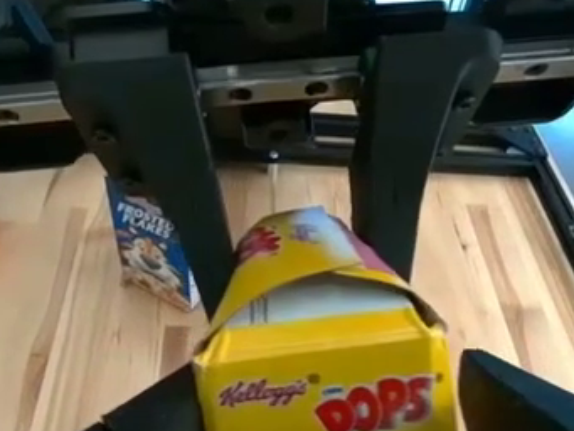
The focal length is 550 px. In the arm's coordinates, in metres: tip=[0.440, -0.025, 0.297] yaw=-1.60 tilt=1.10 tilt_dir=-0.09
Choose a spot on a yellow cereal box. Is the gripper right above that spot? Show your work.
Yellow cereal box: pixel (327, 389)
Spot straight below the gripper: (351, 371)
Error right in the picture ≈ -0.009 m
Error up in the picture ≈ -0.016 m
Picture right, in the arm's axes = (cos(yaw), sin(yaw)) = (cos(-1.60), sin(-1.60)) = (-0.029, -1.000)
Picture up, in the arm's axes = (-sin(yaw), cos(yaw)) = (1.000, -0.029)
Move = error right × picture right + error up × picture up = -0.009 × (-0.029, -1.000) + (-0.016) × (1.000, -0.029) = (-0.016, 0.009) m
New position = tip + move = (0.440, -0.025) + (-0.016, 0.009) = (0.424, -0.016) m
Distance to move = √((-0.016)² + 0.009²) = 0.018 m
Lined up (within 0.02 m)? 0.018 < 0.02, so yes
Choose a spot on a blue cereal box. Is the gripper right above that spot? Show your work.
Blue cereal box: pixel (147, 241)
Spot straight below the gripper: (351, 371)
Error right in the picture ≈ -0.106 m
Error up in the picture ≈ 0.252 m
Picture right, in the arm's axes = (cos(yaw), sin(yaw)) = (cos(-1.60), sin(-1.60)) = (-0.029, -1.000)
Picture up, in the arm's axes = (-sin(yaw), cos(yaw)) = (1.000, -0.029)
Move = error right × picture right + error up × picture up = -0.106 × (-0.029, -1.000) + 0.252 × (1.000, -0.029) = (0.255, 0.099) m
New position = tip + move = (0.440, -0.025) + (0.255, 0.099) = (0.695, 0.074) m
Distance to move = √(0.255² + 0.099²) = 0.274 m
Lined up (within 0.02 m)? 0.274 ≥ 0.02, so no
